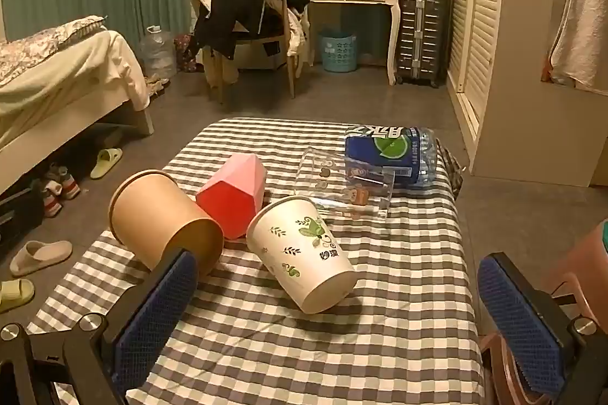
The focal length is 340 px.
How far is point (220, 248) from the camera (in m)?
0.29
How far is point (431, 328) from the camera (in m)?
0.23
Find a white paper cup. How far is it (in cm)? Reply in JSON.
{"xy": [304, 252], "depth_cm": 24.2}
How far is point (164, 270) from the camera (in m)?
0.09
